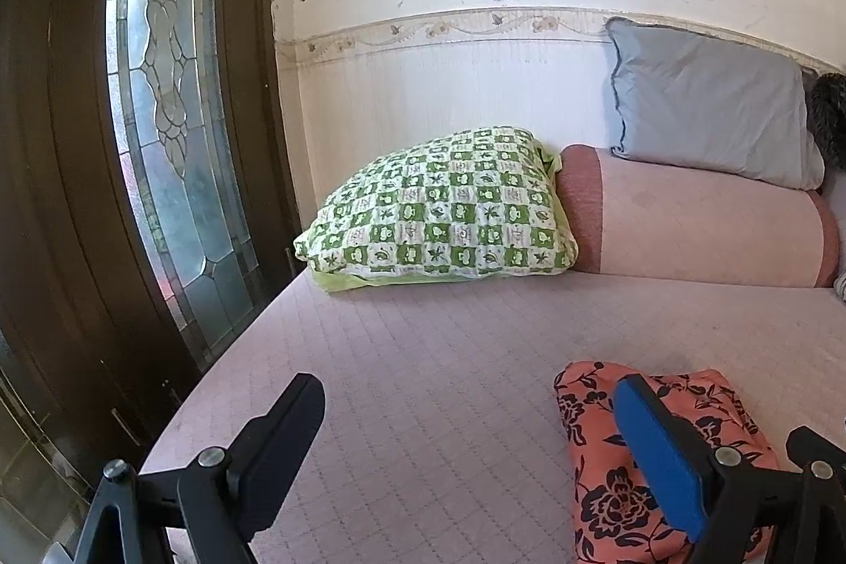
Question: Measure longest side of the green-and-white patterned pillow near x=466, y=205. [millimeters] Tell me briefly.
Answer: Somewhere around 469mm.

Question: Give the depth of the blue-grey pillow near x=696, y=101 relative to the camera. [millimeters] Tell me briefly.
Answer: Somewhere near 722mm.

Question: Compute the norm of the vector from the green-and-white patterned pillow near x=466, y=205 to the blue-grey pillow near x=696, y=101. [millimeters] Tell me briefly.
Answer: ~621mm

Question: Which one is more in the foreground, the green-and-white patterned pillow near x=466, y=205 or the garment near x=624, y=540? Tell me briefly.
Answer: Closer: the garment

